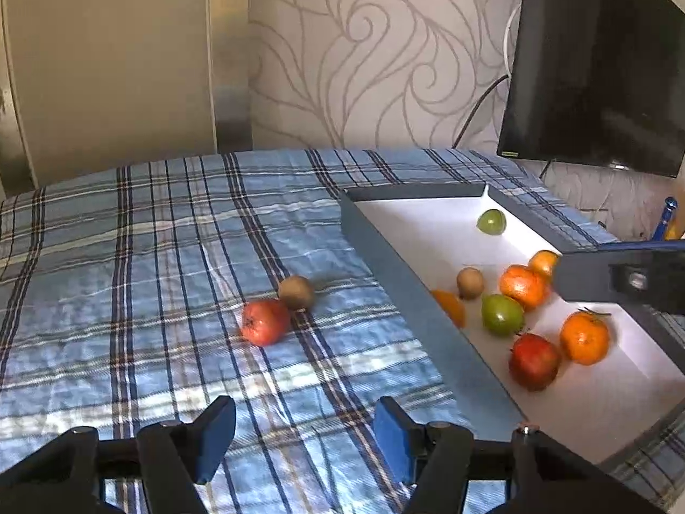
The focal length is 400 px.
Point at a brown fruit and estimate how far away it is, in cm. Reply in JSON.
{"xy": [296, 293], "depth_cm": 27.6}
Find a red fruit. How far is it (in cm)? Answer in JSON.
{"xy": [266, 317], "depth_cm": 24.9}
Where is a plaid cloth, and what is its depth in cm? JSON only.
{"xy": [90, 300], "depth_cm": 29.0}
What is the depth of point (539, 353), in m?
0.207
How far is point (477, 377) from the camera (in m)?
0.194
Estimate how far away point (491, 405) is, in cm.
18.5
